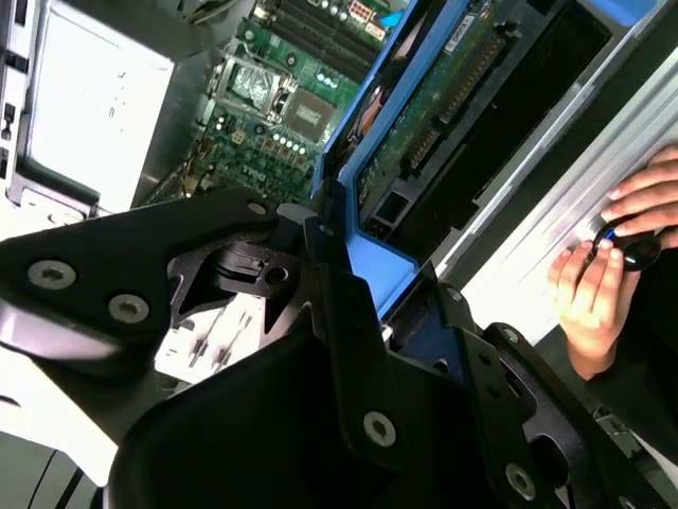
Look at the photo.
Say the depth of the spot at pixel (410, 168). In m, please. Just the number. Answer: 0.127
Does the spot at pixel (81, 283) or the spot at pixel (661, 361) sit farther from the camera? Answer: spot at pixel (661, 361)
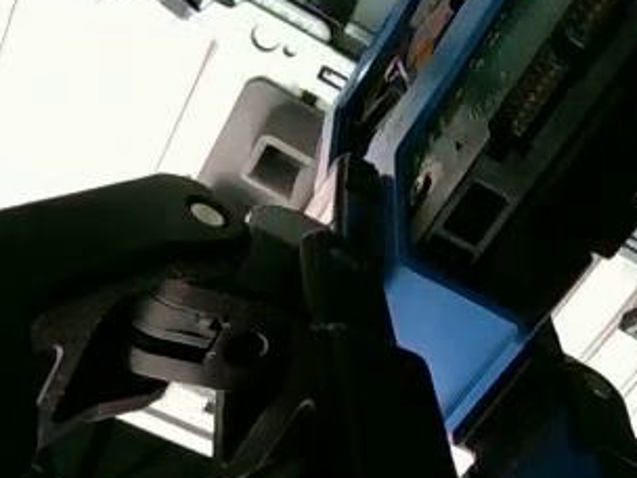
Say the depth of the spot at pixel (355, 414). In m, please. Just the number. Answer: 0.084
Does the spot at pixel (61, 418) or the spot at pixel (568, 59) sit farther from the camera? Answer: spot at pixel (568, 59)
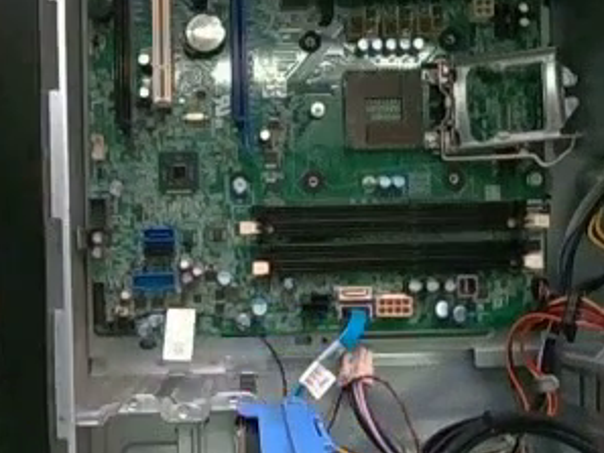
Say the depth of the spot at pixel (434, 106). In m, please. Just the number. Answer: 0.439
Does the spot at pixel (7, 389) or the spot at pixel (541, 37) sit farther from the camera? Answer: spot at pixel (541, 37)
